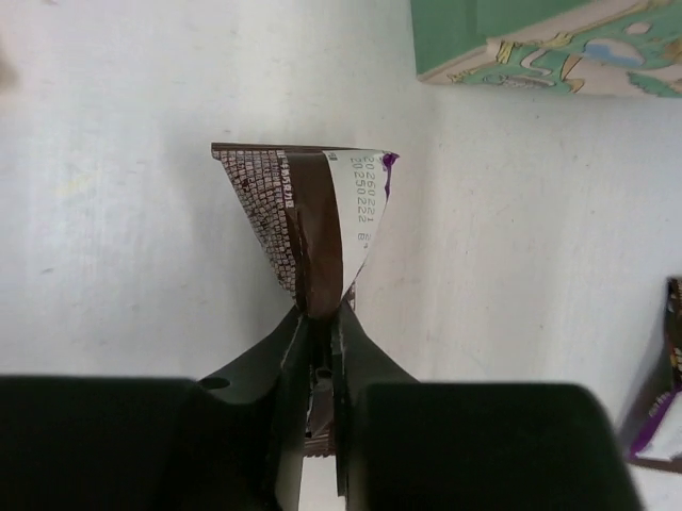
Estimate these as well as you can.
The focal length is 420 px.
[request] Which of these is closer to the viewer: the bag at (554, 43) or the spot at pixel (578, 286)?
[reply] Closer: the bag at (554, 43)
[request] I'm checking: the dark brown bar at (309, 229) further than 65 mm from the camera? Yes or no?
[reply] Yes
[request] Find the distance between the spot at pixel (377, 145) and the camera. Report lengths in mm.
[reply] 183 mm.
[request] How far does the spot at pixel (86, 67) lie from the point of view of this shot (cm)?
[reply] Around 14.9 cm.
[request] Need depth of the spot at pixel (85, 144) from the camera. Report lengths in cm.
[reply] 15.3 cm, roughly.
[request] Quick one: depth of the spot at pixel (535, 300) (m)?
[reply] I'd estimate 0.220 m.
